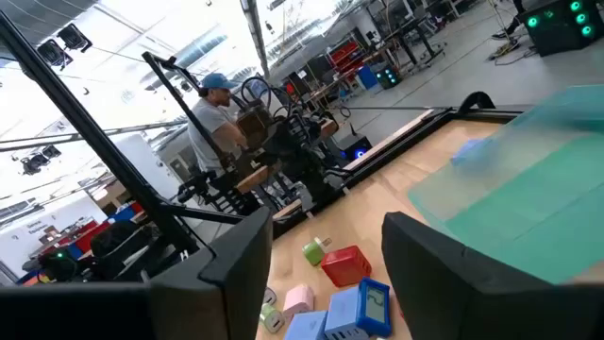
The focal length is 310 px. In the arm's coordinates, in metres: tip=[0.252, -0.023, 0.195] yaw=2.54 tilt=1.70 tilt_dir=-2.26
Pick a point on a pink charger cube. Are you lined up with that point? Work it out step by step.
Pink charger cube: pixel (300, 294)
Where the gripper would land, going straight down: below the picture
Error right in the picture ≈ -0.142 m
Error up in the picture ≈ 0.292 m
Picture right, in the arm's axes = (cos(yaw), sin(yaw)) = (cos(2.54), sin(2.54)) = (-0.824, 0.566)
Picture up, in the arm's axes = (-sin(yaw), cos(yaw)) = (-0.566, -0.824)
Move = error right × picture right + error up × picture up = -0.142 × (-0.824, 0.566) + 0.292 × (-0.566, -0.824) = (-0.048, -0.321) m
Target = tip + move = (0.252, -0.023) + (-0.048, -0.321) = (0.204, -0.344) m
Distance to move = √((-0.048)² + (-0.321)²) = 0.325 m
Lined up (within 0.02 m)? 0.325 ≥ 0.02, so no
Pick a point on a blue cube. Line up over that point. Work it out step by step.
Blue cube: pixel (313, 322)
Where the gripper would land, going straight down: below the picture
Error right in the picture ≈ -0.122 m
Error up in the picture ≈ 0.221 m
Picture right, in the arm's axes = (cos(yaw), sin(yaw)) = (cos(2.54), sin(2.54)) = (-0.824, 0.566)
Picture up, in the arm's axes = (-sin(yaw), cos(yaw)) = (-0.566, -0.824)
Move = error right × picture right + error up × picture up = -0.122 × (-0.824, 0.566) + 0.221 × (-0.566, -0.824) = (-0.025, -0.251) m
Target = tip + move = (0.252, -0.023) + (-0.025, -0.251) = (0.227, -0.274) m
Distance to move = √((-0.025)² + (-0.251)²) = 0.252 m
Already lined up (within 0.02 m)? 0.252 ≥ 0.02, so no
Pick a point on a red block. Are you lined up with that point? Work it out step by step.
Red block: pixel (344, 263)
Where the gripper would land, going straight down: below the picture
Error right in the picture ≈ -0.061 m
Error up in the picture ≈ 0.281 m
Picture right, in the arm's axes = (cos(yaw), sin(yaw)) = (cos(2.54), sin(2.54)) = (-0.824, 0.566)
Picture up, in the arm's axes = (-sin(yaw), cos(yaw)) = (-0.566, -0.824)
Move = error right × picture right + error up × picture up = -0.061 × (-0.824, 0.566) + 0.281 × (-0.566, -0.824) = (-0.109, -0.266) m
Target = tip + move = (0.252, -0.023) + (-0.109, -0.266) = (0.143, -0.289) m
Distance to move = √((-0.109)² + (-0.266)²) = 0.287 m
Lined up (within 0.02 m)? 0.287 ≥ 0.02, so no
